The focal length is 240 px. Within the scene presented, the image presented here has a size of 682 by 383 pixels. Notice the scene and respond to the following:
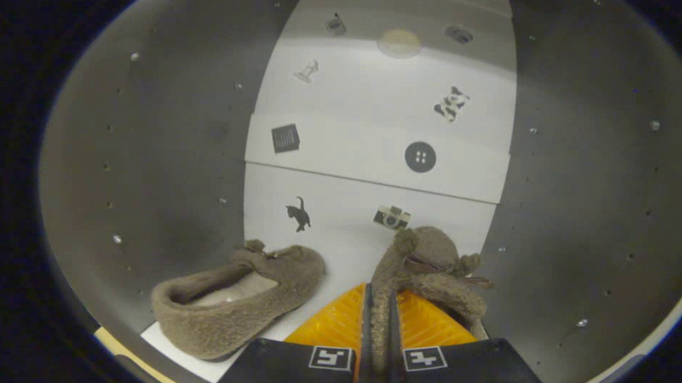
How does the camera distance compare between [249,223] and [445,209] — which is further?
[249,223]

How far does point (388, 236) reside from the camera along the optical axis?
29.2cm

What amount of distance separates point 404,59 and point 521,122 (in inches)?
6.89

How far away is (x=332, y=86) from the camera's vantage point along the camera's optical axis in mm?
274

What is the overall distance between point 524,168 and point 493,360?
0.240 meters

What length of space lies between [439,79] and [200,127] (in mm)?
285

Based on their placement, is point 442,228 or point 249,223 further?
point 249,223

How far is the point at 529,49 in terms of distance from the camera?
0.174m

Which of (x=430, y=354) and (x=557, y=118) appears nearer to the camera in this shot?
(x=430, y=354)

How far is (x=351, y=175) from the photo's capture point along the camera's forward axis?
0.944ft

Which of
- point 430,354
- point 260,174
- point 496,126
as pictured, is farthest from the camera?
point 260,174

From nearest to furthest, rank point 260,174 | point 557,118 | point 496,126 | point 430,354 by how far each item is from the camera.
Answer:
point 430,354
point 557,118
point 496,126
point 260,174

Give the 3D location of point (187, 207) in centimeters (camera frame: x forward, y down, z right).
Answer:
(21.1, 1.7, -16.4)

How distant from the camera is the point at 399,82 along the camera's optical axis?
10.16 inches

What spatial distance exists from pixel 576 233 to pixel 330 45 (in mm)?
366

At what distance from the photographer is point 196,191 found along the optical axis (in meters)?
0.223

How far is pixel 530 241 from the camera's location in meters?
0.168

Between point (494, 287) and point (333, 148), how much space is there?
10.78 inches

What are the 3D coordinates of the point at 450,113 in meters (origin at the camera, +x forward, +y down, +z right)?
(0.252, -0.113, 0.130)

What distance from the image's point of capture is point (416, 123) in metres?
0.263

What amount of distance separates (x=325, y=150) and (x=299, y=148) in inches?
1.36

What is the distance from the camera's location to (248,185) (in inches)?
12.57

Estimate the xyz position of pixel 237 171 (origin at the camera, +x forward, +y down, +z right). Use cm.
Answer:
(29.7, -3.2, -14.2)
